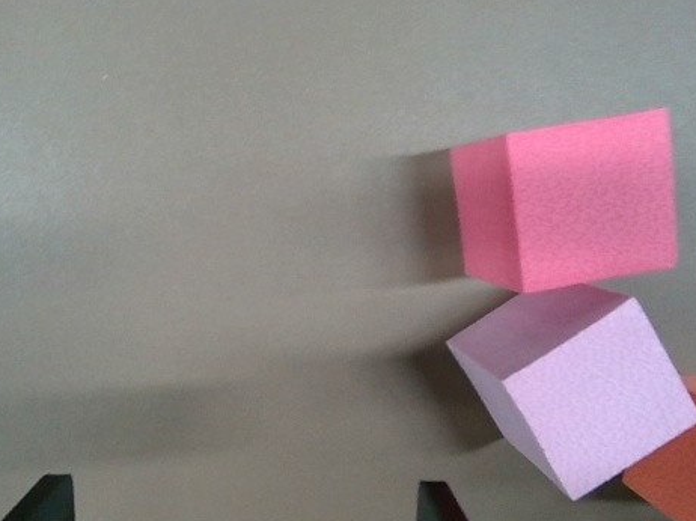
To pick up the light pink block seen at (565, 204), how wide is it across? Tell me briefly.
My estimate is 58 millimetres.
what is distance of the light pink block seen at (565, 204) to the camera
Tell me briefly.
Roughly 212 millimetres from the viewpoint.
